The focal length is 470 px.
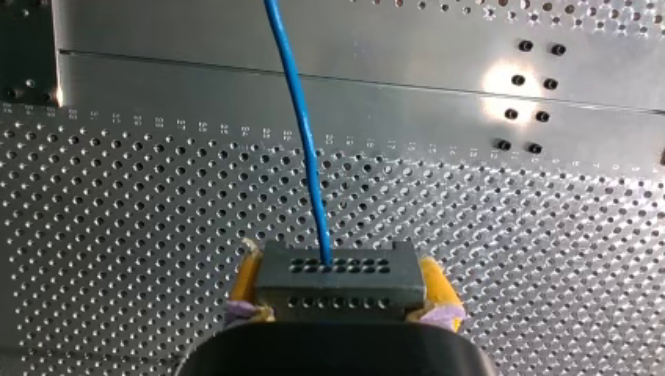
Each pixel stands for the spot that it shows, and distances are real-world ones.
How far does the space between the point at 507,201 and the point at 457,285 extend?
10.3cm

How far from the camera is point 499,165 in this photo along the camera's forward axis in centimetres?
45.8

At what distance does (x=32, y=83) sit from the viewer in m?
0.427

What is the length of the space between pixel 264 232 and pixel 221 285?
77 millimetres

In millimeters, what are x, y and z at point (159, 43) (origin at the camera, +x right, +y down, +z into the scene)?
(-156, -140, 421)

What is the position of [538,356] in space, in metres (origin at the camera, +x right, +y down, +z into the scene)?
(0.226, 0.172, 0.526)

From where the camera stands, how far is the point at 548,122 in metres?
0.446

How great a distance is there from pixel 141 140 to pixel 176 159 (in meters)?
0.035

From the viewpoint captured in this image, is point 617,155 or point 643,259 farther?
point 643,259

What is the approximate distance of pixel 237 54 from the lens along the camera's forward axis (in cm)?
42.4

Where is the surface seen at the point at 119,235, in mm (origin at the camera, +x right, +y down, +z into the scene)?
(-216, 35, 477)

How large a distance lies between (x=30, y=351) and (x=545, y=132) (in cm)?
58.4

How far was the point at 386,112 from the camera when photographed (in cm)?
44.1

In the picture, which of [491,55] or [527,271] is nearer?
[491,55]

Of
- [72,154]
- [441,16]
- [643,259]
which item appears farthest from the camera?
[643,259]

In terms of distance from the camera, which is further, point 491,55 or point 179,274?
point 179,274

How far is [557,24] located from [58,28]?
0.439m

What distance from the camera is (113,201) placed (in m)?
0.466

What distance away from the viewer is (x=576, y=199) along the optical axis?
1.543ft

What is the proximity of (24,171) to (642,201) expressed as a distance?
605 mm

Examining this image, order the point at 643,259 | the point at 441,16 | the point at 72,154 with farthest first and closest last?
the point at 643,259 → the point at 72,154 → the point at 441,16

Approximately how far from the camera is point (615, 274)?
0.496 metres

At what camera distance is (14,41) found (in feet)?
1.366
